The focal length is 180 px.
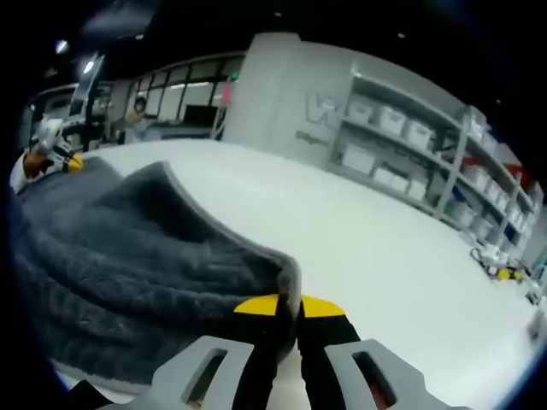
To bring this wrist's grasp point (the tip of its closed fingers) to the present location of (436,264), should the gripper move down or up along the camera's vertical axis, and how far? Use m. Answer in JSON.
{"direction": "down", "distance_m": 0.051}

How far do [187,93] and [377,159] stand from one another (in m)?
4.06

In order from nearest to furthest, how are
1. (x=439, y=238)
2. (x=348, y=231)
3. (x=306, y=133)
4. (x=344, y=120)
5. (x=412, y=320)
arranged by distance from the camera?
1. (x=412, y=320)
2. (x=348, y=231)
3. (x=439, y=238)
4. (x=344, y=120)
5. (x=306, y=133)

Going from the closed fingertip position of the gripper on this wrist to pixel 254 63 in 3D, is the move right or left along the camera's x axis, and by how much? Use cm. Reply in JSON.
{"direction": "left", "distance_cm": 48.6}

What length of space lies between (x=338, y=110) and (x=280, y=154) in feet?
3.47

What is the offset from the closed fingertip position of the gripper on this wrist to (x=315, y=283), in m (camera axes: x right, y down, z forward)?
(0.019, 0.016, 0.044)

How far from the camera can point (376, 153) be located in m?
2.17

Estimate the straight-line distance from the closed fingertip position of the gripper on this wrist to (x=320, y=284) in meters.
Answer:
0.05

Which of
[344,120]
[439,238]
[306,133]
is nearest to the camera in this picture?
[439,238]

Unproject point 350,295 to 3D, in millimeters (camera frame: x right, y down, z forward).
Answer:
(67, 85, 162)

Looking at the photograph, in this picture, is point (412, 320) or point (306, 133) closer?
point (412, 320)

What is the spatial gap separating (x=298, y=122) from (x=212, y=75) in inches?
92.45

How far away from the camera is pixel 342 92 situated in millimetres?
2052

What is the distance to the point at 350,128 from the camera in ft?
7.11

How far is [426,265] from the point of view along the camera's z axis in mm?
251

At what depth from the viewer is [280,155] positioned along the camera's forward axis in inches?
101.93

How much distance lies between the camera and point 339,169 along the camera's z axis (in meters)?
1.98

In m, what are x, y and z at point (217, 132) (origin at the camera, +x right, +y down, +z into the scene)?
(-1.026, -1.206, 2.432)

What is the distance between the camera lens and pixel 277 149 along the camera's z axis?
8.436ft

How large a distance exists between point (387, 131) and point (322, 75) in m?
1.36

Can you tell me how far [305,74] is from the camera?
2.09 metres

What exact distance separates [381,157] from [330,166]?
2.824ft

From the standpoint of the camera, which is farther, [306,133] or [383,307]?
[306,133]

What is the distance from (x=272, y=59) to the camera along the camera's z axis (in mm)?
2022

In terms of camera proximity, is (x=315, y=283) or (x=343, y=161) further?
(x=343, y=161)

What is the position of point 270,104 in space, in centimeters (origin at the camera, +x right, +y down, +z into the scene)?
(-21.6, -158.6, 233.4)

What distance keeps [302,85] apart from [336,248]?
8.856ft
